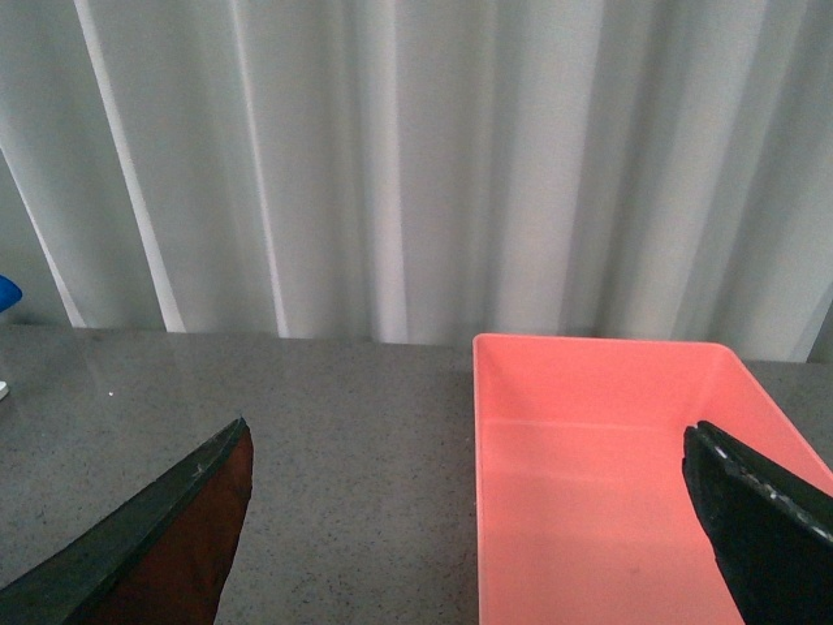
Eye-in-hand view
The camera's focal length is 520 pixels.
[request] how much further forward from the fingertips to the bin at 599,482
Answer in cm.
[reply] 25.9
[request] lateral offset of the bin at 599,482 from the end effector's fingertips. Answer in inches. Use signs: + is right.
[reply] 6.2
